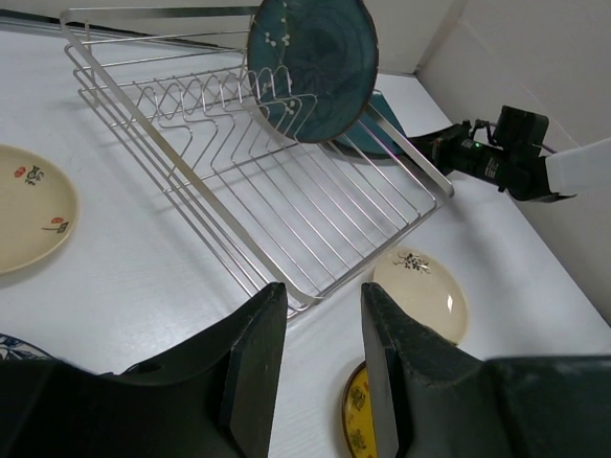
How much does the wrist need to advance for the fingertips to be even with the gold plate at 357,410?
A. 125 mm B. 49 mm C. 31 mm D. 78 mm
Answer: B. 49 mm
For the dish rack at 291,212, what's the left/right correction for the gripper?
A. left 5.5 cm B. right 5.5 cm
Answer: A. left 5.5 cm
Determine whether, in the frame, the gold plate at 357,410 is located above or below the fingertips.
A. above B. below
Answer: B. below
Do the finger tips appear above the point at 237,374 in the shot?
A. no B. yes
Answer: B. yes
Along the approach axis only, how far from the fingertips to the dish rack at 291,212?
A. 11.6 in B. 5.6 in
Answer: A. 11.6 in
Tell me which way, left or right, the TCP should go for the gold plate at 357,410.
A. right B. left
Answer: A. right
